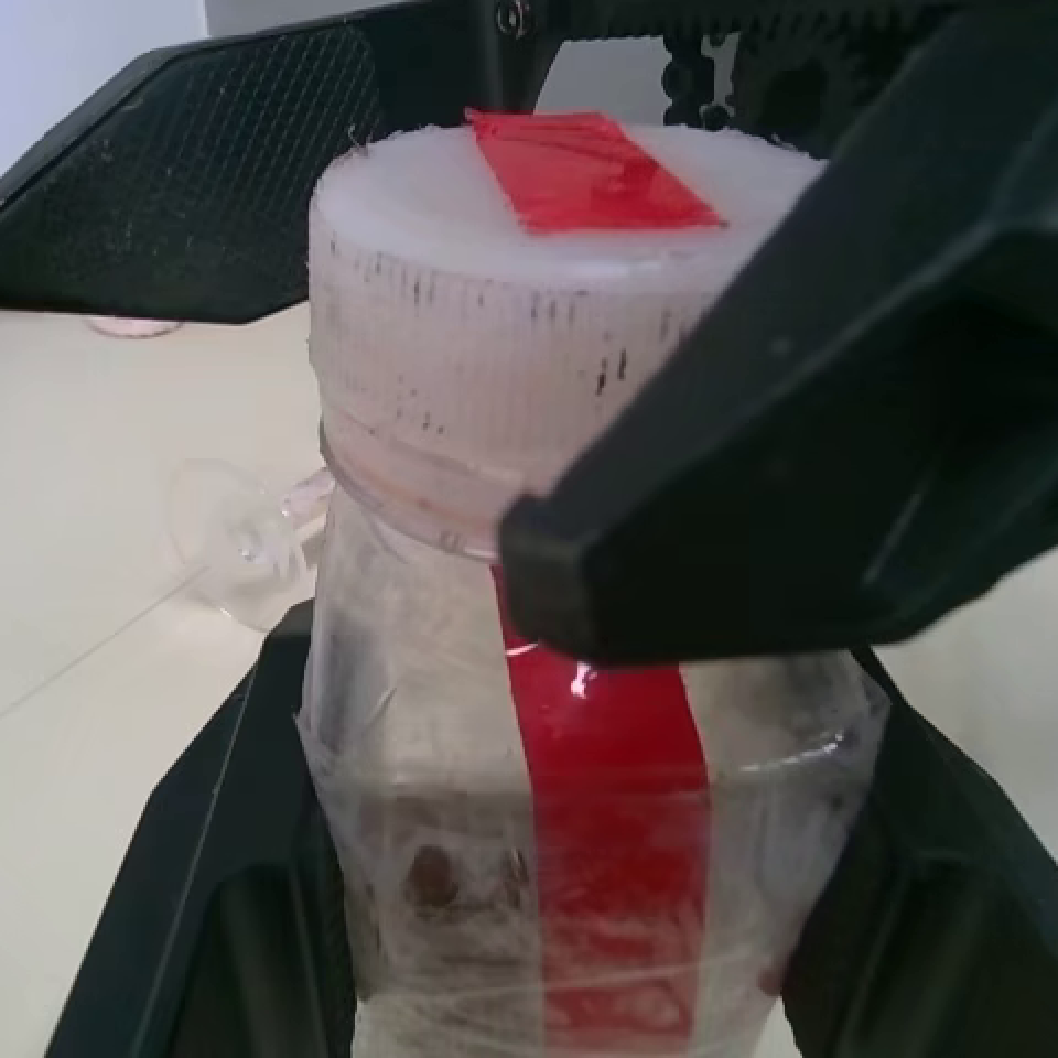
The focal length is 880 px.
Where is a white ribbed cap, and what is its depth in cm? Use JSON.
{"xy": [479, 347], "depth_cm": 5.3}
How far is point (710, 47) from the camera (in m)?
0.093
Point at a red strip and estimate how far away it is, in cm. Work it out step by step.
Pixel: (616, 761)
Endpoints: (536, 836), (709, 818)
Size in the image = √((709 - 536)² + (836 - 818)²) = 174 px
Actual size ≈ 1.1 cm
Distance from the camera = focal length × actual size / size in the image = 880 × 1.1 / 174 = 5.6 cm
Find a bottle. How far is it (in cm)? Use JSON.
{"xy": [587, 854], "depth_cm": 5.9}
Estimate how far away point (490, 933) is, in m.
0.062
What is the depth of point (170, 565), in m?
0.356
